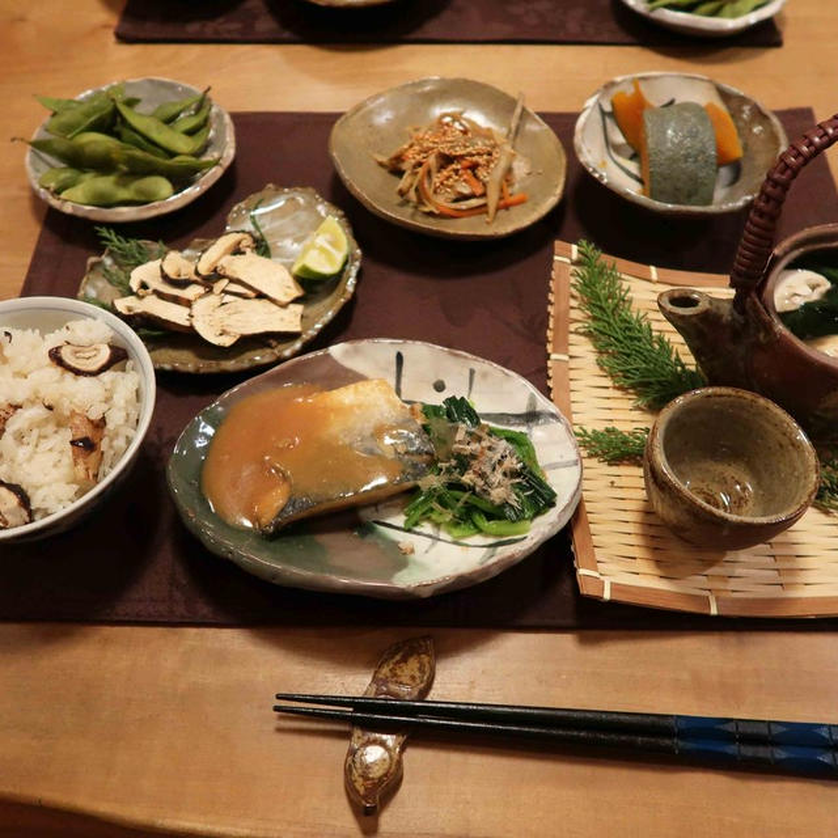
- I need the actual distance from the fish fillet in sauce at (312, 453) to the pine needle sprig at (627, 335), not the on-screen one. Use centimetres.
- 19.5 centimetres
- What's the distance from my viewpoint to the bowl of edamame at (128, 148)? Use centimetres.
- 69.8 centimetres
- Not the pixel distance, the real one: how far is the bowl of edamame at (128, 148) from the small ceramic cup at (728, 468)? Use centimetres.
- 41.2 centimetres
- is the oval ceramic plate at (380, 528) closer than 30 centimetres to the camera
True or false?
- false
- What depth does the camera see the fish fillet in sauce at (312, 453) at? Use centimetres.
- 58.5 centimetres
- In three-dimensional space, how far apart are the oval ceramic plate at (380, 528) and point (63, 443)? Use centimetres.
- 16.7 centimetres
- What's the range from the camera to the pine needle sprig at (627, 335)? Use centimetres.
- 63.9 centimetres
